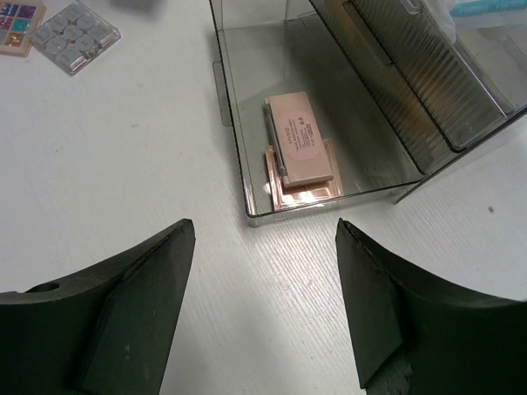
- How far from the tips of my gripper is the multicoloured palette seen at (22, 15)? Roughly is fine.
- 42 cm.
